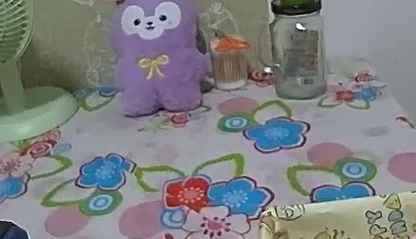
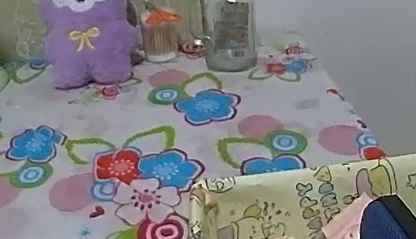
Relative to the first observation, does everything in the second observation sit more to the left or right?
Left

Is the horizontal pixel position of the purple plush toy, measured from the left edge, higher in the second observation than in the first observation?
No

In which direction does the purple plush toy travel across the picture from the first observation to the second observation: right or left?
Left

